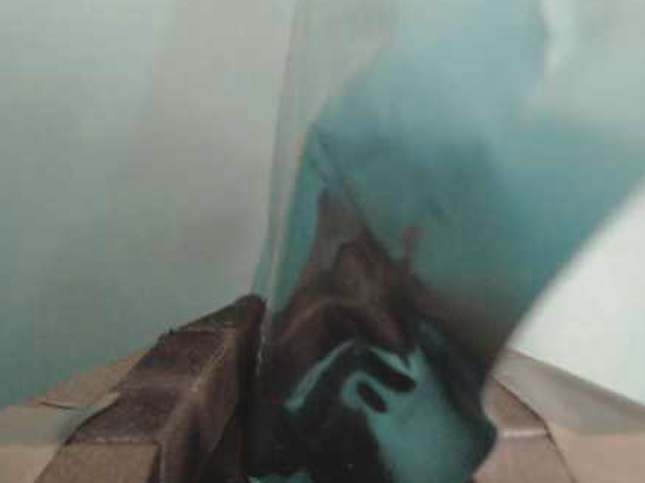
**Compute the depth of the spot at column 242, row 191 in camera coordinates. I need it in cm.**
I'd say 20.4 cm.

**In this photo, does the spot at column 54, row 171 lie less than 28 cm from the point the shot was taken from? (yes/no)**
yes

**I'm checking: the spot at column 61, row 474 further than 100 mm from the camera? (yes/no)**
no

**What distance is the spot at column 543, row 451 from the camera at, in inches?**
Roughly 3.1 in from the viewpoint.

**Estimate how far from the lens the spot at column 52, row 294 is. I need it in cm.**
18.9 cm, roughly.

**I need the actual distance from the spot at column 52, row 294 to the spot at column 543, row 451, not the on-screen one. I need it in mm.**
It comes to 131 mm.

